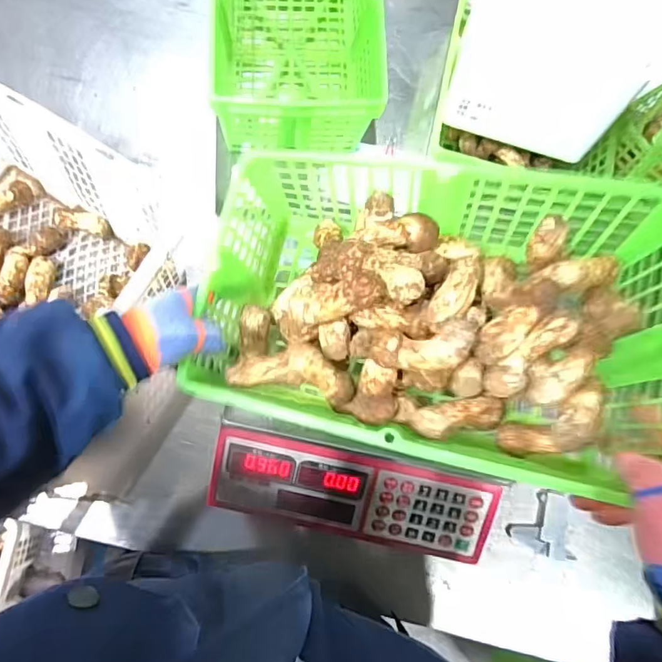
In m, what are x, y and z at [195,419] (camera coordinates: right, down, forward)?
(-0.165, 0.107, 0.566)

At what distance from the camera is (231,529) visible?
54.5 cm

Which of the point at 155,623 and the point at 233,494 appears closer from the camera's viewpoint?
the point at 155,623

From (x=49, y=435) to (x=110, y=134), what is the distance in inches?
20.44

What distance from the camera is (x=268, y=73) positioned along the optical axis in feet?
2.325

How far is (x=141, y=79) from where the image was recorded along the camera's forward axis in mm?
695

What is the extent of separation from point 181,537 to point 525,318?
1.418 ft

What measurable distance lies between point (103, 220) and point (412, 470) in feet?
1.575

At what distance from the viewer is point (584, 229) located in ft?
1.384

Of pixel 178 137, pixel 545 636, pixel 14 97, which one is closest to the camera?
pixel 14 97

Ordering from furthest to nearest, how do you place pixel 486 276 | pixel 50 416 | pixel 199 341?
1. pixel 486 276
2. pixel 199 341
3. pixel 50 416

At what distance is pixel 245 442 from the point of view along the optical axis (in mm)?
505

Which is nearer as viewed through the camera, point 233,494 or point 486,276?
point 486,276

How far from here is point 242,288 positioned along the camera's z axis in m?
0.443

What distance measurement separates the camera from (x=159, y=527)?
540mm

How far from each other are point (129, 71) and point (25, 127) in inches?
10.06

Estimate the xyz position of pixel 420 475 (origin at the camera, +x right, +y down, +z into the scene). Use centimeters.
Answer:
(8.9, 15.0, 51.9)

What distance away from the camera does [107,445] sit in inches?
25.09

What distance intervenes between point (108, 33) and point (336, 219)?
0.529m

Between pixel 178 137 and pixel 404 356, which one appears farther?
pixel 178 137

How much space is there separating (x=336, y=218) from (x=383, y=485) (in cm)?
27.9

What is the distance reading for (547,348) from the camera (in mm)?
401

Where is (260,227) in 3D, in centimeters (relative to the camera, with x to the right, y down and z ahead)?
(-7.0, -9.9, 46.5)
